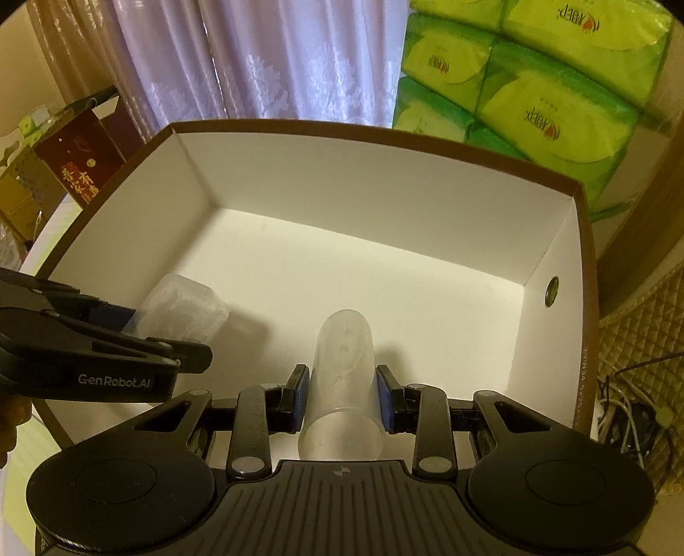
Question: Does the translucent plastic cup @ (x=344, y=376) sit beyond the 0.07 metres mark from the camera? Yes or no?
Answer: yes

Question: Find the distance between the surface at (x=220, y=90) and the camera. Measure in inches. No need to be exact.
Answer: 41 inches

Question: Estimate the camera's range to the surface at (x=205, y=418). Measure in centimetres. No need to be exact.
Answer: 8 centimetres

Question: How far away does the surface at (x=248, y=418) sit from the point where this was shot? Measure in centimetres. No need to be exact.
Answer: 8 centimetres

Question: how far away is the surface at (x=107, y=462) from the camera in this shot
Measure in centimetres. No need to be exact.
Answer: 5 centimetres

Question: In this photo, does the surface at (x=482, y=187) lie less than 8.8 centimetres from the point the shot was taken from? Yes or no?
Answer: no

